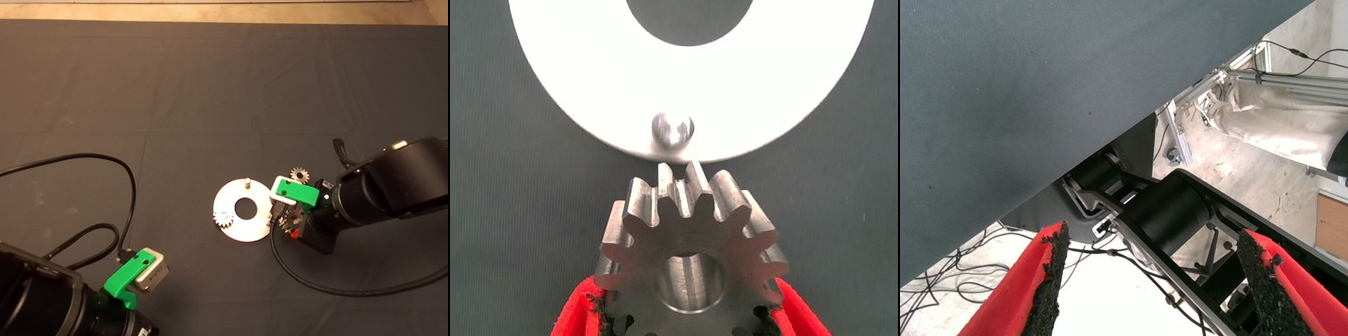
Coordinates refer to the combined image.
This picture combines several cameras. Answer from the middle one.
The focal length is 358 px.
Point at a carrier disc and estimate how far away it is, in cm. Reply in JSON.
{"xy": [582, 88], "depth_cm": 13.4}
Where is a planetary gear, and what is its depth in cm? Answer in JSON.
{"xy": [691, 263], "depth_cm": 9.3}
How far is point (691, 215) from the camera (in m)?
0.071
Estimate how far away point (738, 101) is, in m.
0.135
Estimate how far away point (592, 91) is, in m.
0.134
